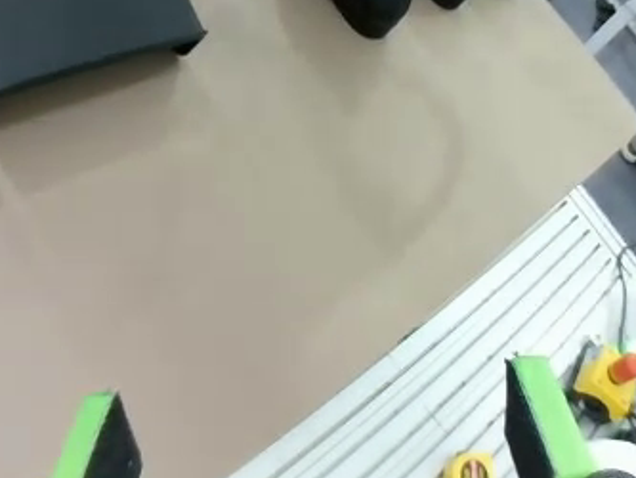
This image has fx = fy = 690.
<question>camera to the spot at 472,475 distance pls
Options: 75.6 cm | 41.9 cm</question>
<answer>75.6 cm</answer>
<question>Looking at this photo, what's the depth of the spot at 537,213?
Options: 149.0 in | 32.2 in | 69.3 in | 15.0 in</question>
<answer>32.2 in</answer>
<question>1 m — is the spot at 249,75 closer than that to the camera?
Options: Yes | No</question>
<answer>Yes</answer>
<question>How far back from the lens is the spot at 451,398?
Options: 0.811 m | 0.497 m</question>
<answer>0.811 m</answer>
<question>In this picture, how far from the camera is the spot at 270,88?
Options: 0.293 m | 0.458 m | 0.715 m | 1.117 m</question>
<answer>0.715 m</answer>
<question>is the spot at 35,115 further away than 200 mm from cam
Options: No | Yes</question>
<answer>Yes</answer>
